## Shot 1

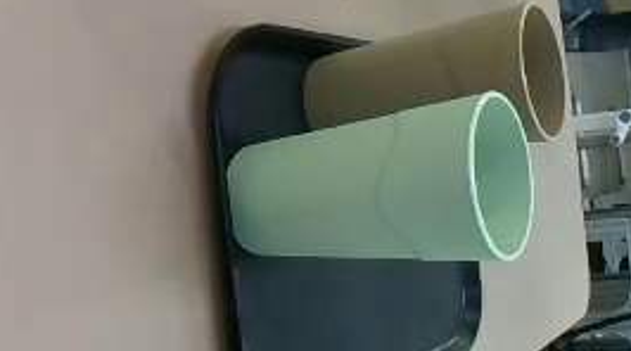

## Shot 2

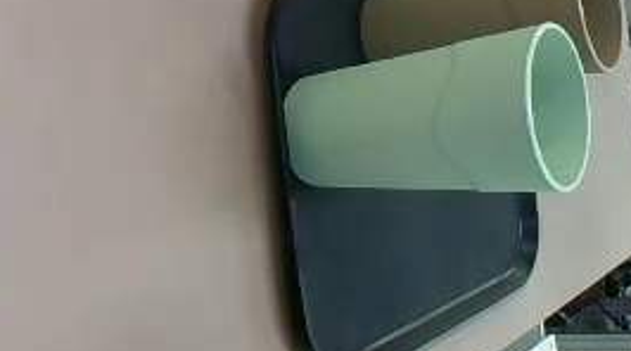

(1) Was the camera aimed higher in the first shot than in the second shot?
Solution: yes
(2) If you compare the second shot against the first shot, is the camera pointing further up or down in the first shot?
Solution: up
